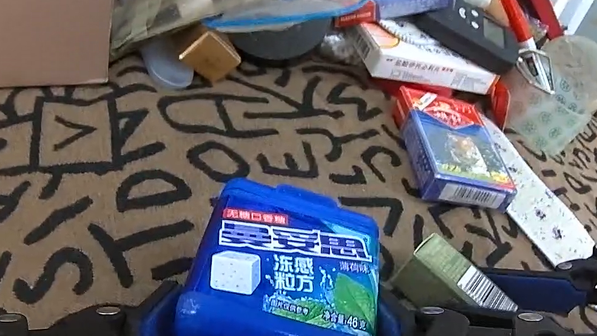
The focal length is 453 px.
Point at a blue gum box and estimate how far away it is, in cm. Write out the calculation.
Pixel: (281, 291)
Endpoints: (188, 273), (376, 328)
Apparent size = √((376 - 188)² + (328 - 273)²) = 196 px
Real size ≈ 5.1 cm
Distance = focal length · real size / apparent size = 453 · 5.1 / 196 = 11.8 cm
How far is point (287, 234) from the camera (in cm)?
12.7
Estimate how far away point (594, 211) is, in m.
0.301
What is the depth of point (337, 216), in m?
0.137
